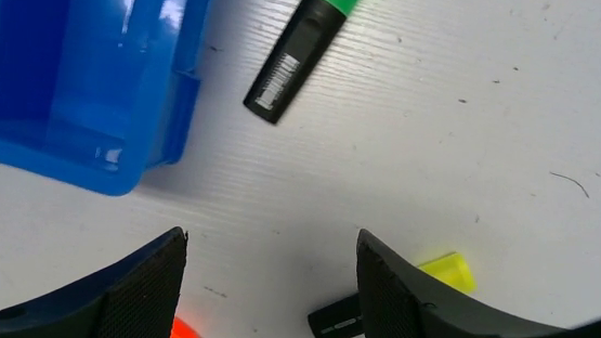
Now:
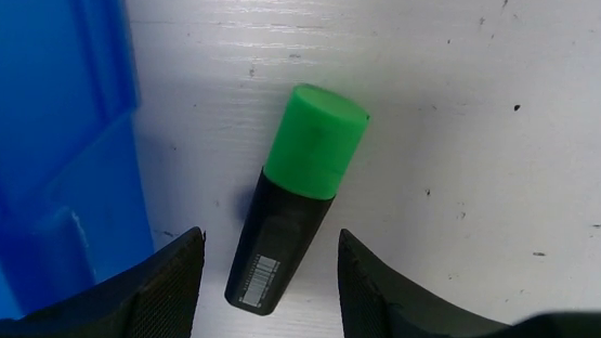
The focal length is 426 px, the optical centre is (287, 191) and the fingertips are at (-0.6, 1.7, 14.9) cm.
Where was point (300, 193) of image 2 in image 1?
[331, 3]
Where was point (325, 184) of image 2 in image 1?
[346, 3]
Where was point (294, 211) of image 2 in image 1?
[322, 15]
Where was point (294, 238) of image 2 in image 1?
[314, 42]
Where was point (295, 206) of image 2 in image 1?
[324, 12]
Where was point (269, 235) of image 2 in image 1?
[298, 35]
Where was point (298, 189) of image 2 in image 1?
out of view
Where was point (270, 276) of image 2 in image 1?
[288, 76]
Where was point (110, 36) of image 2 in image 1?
out of view
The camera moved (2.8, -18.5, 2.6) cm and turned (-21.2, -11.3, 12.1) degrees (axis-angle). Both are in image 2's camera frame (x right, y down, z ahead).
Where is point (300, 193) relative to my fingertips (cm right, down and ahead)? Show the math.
In image 1: (331, 3)
Lens distortion: small
Without the rotation = (331, 3) rotated by (21.2, 11.3, -12.1) degrees = (370, -266)
Shift in y = -266 - 193 = -459 px
Pixels from centre = -266 - 191 = -457 px
Depth = (focal length × move down - pixels from centre × move ahead) / shift = (426 × (-18.5) - (-457) × 2.6) / (-459) = (-7881 - (-1188.2)) / (-459) = -6692.8 / (-459) = 14.6 cm
Right of the camera = (x - centre x) × depth / focal length = (300 - 287) × 14.6 / 426 = 0.4 cm
Down from the camera = (y - centre y) × depth / focal length = (193 - 191) × 14.6 / 426 = 0.1 cm
From the fingertips = (right, down, depth) - fingertips = (0.4, 0.1, 14.6) - (-0.6, 1.7, 14.9) = (1.0, -1.6, -0.3) cm
Would closing now pinch that exact spot? maybe
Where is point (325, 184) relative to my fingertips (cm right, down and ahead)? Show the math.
In image 1: (346, 3)
Lens distortion: small
Without the rotation = (346, 3) rotated by (21.2, 11.3, -12.1) degrees = (391, -275)
Shift in y = -275 - 184 = -459 px
Pixels from centre = -275 - 191 = -466 px
Depth = (focal length × move down - pixels from centre × move ahead) / shift = (426 × (-18.5) - (-466) × 2.6) / (-459) = (-7881 - (-1211.6)) / (-459) = -6669.4 / (-459) = 14.5 cm
Right of the camera = (x - centre x) × depth / focal length = (325 - 287) × 14.5 / 426 = 1.3 cm
Down from the camera = (y - centre y) × depth / focal length = (184 - 191) × 14.5 / 426 = -0.2 cm
From the fingertips = (right, down, depth) - fingertips = (1.3, -0.2, 14.5) - (-0.6, 1.7, 14.9) = (1.9, -1.9, -0.4) cm
Would closing now pinch that exact spot? maybe
